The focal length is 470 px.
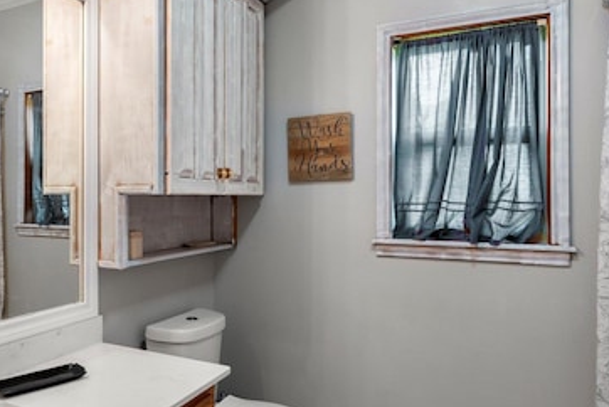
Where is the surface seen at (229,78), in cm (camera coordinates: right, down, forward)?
(-34, -55, 206)

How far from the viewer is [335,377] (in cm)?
235

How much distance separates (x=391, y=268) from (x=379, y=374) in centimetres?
50

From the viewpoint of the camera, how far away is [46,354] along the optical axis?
4.81ft

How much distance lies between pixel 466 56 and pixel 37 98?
1.73 metres

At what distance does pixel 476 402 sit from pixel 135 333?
148 centimetres

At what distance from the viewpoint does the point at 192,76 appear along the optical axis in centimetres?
179

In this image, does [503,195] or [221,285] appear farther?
[221,285]

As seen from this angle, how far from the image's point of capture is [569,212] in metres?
2.05

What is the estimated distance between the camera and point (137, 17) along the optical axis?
5.33 ft

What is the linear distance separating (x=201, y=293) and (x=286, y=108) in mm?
1055

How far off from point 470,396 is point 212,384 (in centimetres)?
125

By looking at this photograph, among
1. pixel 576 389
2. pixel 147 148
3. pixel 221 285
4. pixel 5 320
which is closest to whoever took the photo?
pixel 5 320

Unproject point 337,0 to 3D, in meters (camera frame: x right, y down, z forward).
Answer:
(0.14, -0.97, 2.33)

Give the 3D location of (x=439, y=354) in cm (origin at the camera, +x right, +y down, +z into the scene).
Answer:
(57, 66, 221)

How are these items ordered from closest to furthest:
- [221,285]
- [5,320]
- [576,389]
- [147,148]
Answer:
[5,320] → [147,148] → [576,389] → [221,285]

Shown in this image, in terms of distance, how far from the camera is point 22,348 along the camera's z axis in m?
1.38

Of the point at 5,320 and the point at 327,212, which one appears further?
the point at 327,212

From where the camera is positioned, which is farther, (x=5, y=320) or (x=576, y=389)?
(x=576, y=389)

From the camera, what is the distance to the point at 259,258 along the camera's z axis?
2.47m

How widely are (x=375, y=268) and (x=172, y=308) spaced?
972 mm

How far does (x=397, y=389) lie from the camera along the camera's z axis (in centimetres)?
226

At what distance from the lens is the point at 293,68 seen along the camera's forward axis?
7.92 ft
